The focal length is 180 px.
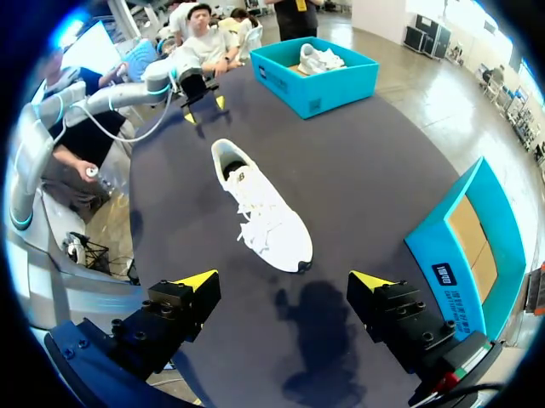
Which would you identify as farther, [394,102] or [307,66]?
[394,102]

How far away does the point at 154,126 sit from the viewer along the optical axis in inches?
23.81

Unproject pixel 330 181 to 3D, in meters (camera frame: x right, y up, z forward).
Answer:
(0.103, 0.062, 0.391)

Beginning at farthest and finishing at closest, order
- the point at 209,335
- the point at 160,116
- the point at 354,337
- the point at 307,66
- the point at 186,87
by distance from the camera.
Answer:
the point at 160,116 > the point at 307,66 > the point at 186,87 > the point at 209,335 > the point at 354,337

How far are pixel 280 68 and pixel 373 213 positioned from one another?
17.57 inches

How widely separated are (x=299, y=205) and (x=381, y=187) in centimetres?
19.9

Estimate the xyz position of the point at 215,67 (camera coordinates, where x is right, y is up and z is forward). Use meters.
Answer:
(-0.554, 1.128, 1.013)

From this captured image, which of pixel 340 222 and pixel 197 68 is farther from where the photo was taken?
pixel 197 68

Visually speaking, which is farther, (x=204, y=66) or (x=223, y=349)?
(x=204, y=66)

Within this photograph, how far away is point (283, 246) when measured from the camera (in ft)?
0.953

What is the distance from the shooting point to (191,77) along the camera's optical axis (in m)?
0.354

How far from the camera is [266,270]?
33.8 cm

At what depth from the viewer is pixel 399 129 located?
1.401 ft

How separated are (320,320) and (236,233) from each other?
0.819 ft

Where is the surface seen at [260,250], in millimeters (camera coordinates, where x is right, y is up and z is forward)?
(-41, -68, 289)

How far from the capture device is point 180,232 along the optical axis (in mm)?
391

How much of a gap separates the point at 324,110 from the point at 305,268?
1.453ft

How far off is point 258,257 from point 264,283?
0.053 metres

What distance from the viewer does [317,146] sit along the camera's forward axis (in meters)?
0.430

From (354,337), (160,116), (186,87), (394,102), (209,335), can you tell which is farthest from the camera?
(394,102)

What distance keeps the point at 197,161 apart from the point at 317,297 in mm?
467

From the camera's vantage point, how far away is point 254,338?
0.288 metres

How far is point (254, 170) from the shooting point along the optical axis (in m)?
0.313
